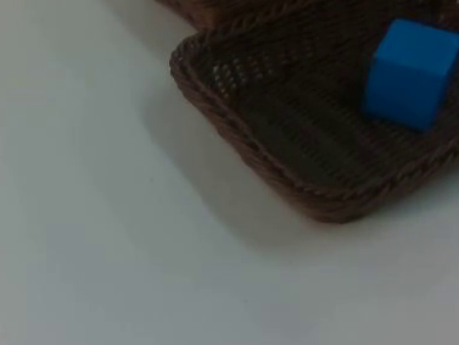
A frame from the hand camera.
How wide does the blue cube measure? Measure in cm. 5.1 cm
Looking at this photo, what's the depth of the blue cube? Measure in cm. 51.1 cm
